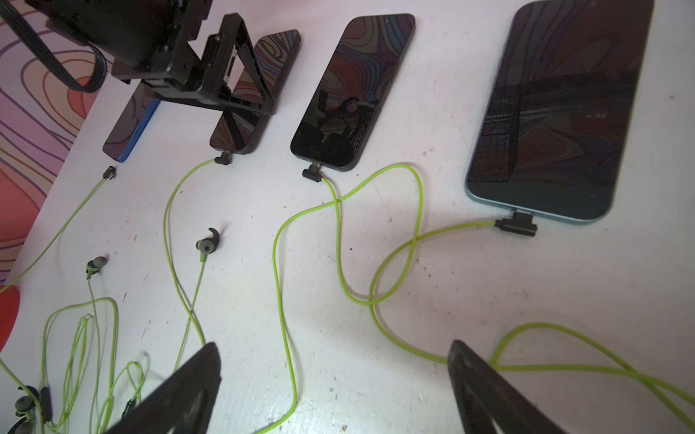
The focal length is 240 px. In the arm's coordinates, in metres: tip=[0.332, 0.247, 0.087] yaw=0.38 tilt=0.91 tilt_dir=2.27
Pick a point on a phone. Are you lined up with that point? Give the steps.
Phone: at (338, 119)
Where the gripper would land if it went straight down: (379, 342)
Error right in the picture ~ -0.024 m
Error up in the picture ~ 0.171 m
Picture right, in the arm's axes = (cos(yaw), sin(yaw)) = (cos(0.38), sin(0.38)) = (0.929, 0.371)
Picture up, in the arm's axes = (-sin(yaw), cos(yaw)) = (-0.371, 0.929)
Move = error right * picture right + error up * picture up = -0.024 * (0.929, 0.371) + 0.171 * (-0.371, 0.929) = (-0.086, 0.150) m
Goal = tip + move = (0.332, 0.247) + (-0.086, 0.150) = (0.246, 0.397) m
Length of the move = sqrt((-0.086)**2 + 0.150**2) = 0.173 m
Lined up (within 0.02 m)? 0.173 >= 0.02, so no
